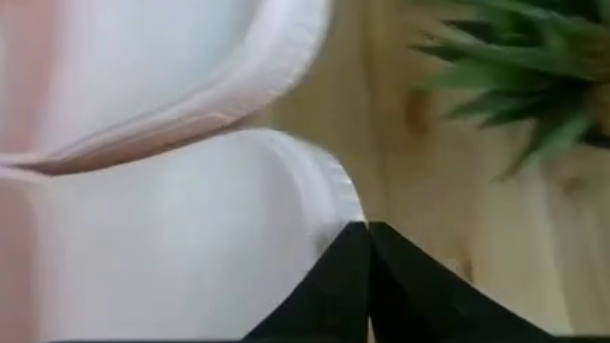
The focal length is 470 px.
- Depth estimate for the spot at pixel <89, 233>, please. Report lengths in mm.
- about 172 mm
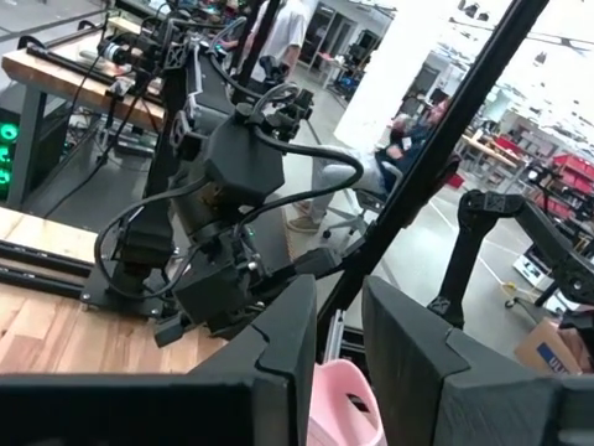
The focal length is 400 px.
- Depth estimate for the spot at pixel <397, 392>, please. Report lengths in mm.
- about 74 mm
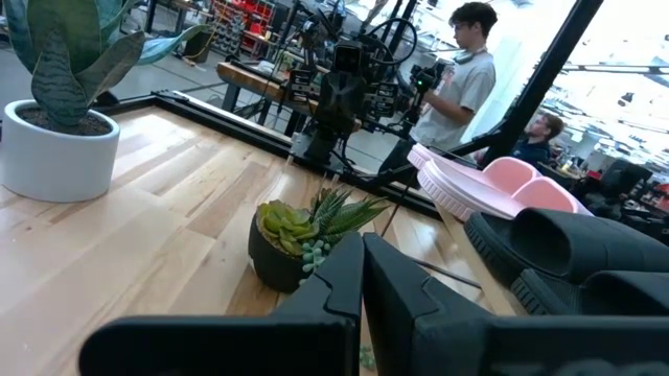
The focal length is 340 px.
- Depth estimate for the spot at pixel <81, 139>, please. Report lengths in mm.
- about 328 mm
